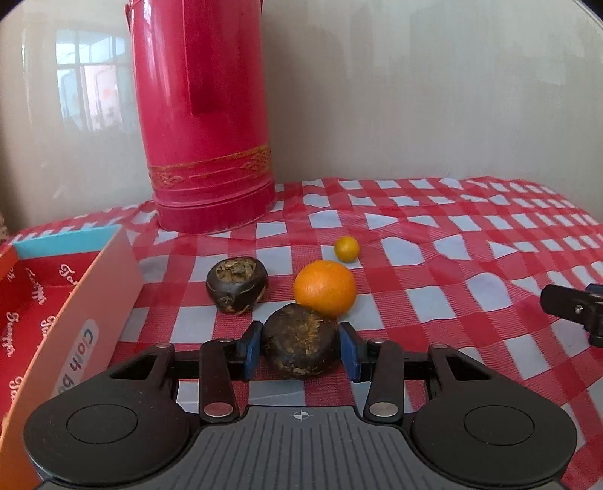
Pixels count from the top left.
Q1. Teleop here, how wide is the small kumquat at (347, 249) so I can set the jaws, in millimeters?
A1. 21 mm wide.

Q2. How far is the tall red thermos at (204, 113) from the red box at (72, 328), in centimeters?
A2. Around 20.2 cm, point to point.

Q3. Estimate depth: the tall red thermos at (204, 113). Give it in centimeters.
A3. Roughly 21.7 cm from the viewpoint.

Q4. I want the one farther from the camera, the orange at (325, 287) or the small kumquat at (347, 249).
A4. I'd go with the small kumquat.

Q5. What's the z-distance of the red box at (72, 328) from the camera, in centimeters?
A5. About 11.4 cm from the camera.

